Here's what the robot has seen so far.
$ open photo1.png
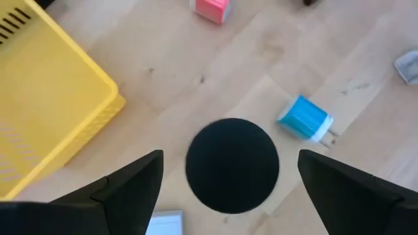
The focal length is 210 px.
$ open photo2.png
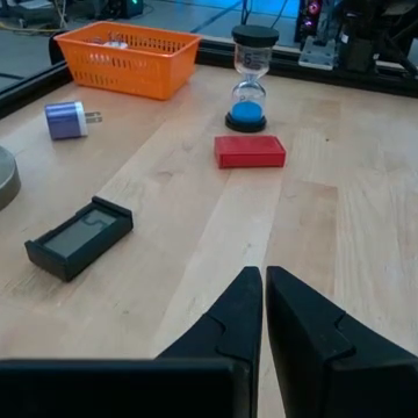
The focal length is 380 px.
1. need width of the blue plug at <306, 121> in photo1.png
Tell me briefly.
The blue plug at <306, 121> in photo1.png is roughly 1.4 inches across.
